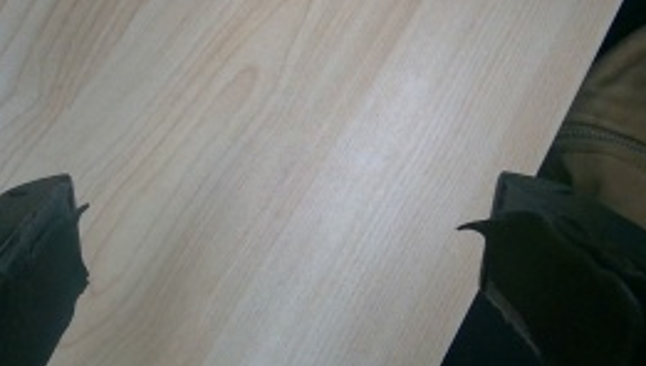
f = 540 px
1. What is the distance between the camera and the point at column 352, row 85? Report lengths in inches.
8.9
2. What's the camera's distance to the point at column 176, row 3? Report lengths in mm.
206
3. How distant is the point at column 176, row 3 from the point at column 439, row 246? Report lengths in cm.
14.3
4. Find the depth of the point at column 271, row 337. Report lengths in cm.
19.9
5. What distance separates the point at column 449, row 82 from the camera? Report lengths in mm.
242
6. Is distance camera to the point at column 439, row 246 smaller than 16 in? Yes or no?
Yes.
